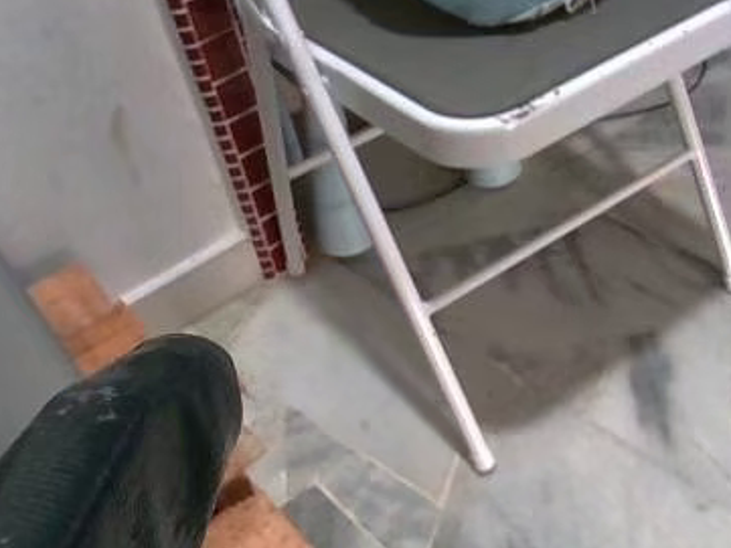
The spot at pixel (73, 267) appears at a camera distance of 36.5 inches.
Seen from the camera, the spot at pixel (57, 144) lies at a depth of 35.6 inches.
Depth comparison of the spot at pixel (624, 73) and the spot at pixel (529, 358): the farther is the spot at pixel (529, 358).
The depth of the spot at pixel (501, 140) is 25.2 inches.
